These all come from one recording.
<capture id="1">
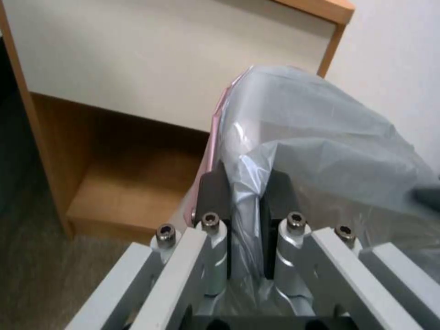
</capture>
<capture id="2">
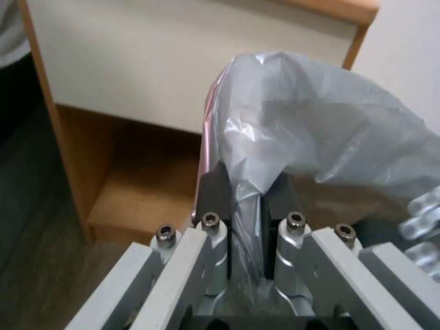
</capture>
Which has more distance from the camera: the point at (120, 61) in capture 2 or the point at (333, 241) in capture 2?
the point at (120, 61) in capture 2
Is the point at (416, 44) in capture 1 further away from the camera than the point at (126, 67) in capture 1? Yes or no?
yes
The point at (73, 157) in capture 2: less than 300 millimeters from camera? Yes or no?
no
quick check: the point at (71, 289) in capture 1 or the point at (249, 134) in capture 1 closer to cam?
The point at (249, 134) in capture 1, I think.
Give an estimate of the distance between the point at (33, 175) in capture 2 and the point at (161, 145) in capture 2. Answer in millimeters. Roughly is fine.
Straight line: 285 millimeters.
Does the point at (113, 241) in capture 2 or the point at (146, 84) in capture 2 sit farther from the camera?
That would be the point at (113, 241) in capture 2.
